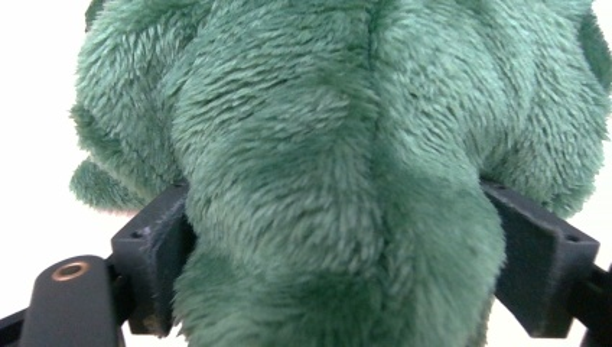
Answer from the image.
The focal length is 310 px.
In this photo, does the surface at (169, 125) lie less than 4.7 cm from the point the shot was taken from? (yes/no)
No
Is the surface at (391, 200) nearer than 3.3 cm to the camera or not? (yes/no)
No
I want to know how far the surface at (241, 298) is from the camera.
6.0 cm
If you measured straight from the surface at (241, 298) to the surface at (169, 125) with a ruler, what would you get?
4.5 cm
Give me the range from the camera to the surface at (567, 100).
7.9 cm
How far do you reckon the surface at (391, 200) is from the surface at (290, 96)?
3.0 cm
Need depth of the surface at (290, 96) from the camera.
6.7 cm
